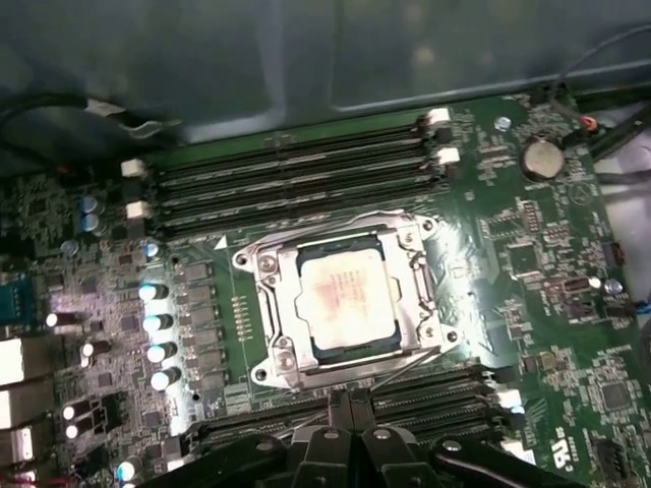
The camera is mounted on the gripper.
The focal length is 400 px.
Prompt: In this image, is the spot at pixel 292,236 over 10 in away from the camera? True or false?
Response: false

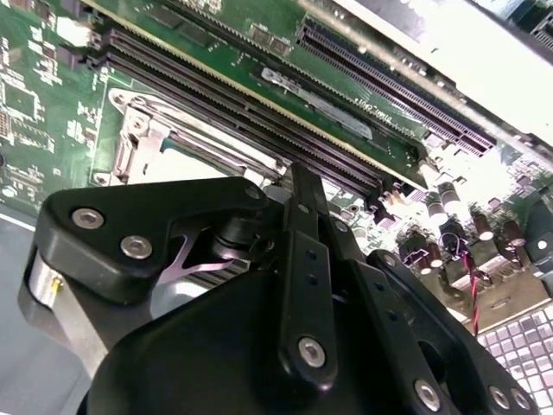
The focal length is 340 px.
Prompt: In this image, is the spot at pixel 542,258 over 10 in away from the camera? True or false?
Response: false

